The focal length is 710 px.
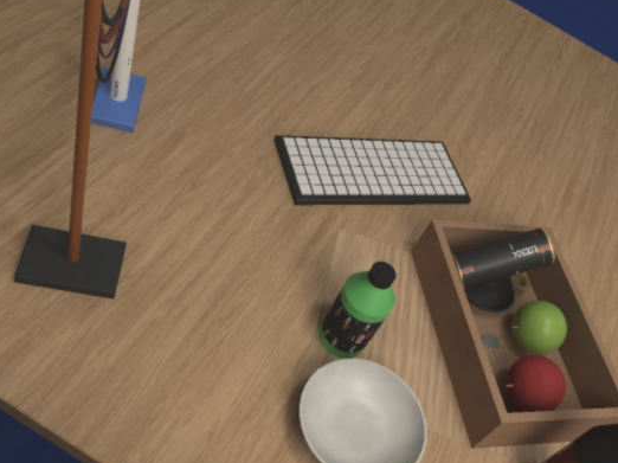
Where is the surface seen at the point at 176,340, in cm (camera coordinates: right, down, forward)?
(-15.4, 12.7, 82.9)

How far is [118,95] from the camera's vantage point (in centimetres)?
101.7

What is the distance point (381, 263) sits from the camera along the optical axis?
80.2cm

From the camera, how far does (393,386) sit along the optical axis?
844mm

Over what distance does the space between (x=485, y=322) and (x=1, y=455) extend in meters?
1.081

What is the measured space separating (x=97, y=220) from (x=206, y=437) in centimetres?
31.4

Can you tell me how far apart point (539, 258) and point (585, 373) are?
16.8cm

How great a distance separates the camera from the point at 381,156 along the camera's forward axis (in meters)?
1.119

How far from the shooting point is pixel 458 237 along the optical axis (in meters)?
1.001

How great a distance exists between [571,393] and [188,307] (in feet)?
1.727

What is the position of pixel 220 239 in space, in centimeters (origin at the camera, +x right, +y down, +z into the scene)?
(-11.6, 1.1, 94.2)

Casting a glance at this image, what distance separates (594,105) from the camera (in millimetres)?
1451

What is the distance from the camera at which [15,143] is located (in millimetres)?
941

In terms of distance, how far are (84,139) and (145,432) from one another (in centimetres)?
30.9

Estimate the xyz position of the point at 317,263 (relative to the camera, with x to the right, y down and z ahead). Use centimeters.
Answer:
(1.2, 4.4, 96.5)

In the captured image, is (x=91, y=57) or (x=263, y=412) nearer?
(x=91, y=57)

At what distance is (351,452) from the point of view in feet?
2.618

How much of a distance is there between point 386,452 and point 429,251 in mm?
294

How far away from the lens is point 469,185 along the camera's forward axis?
3.830 feet
